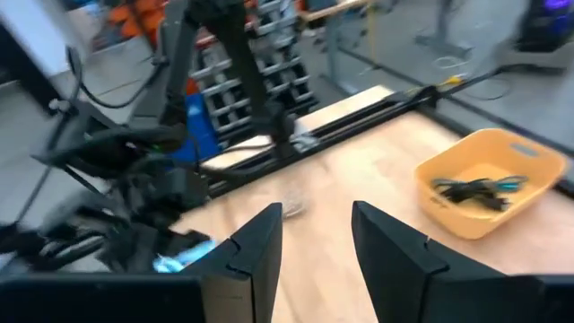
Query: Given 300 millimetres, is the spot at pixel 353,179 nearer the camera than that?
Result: no
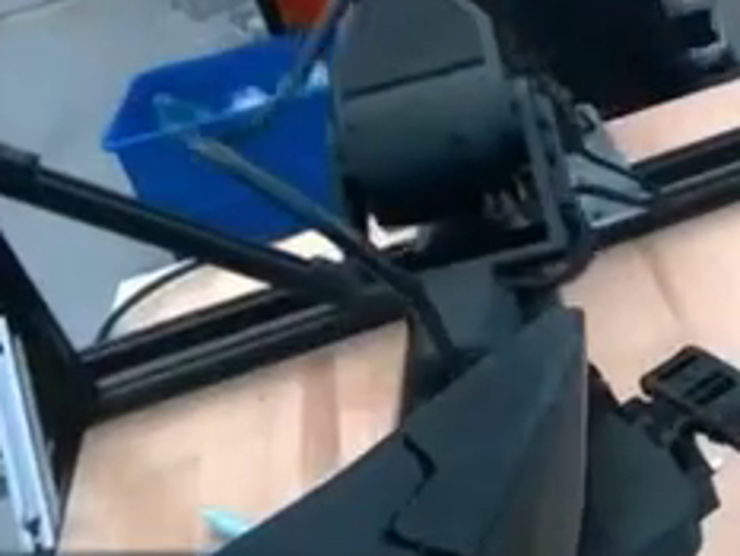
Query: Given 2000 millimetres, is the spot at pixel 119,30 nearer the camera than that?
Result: no
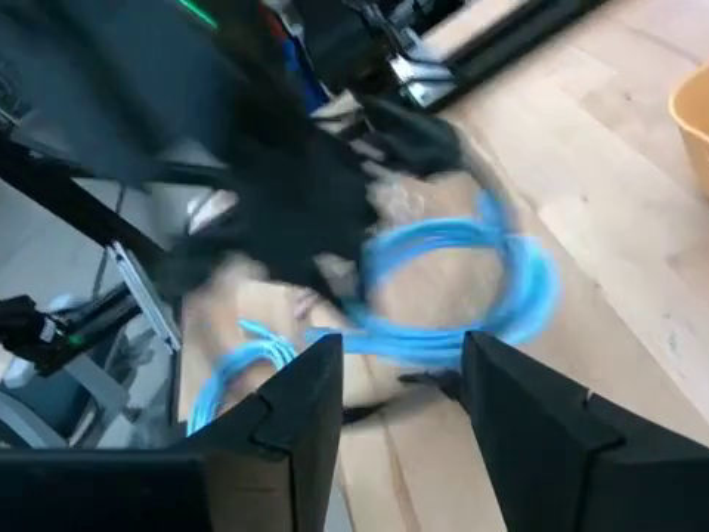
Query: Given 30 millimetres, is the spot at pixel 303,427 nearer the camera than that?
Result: no
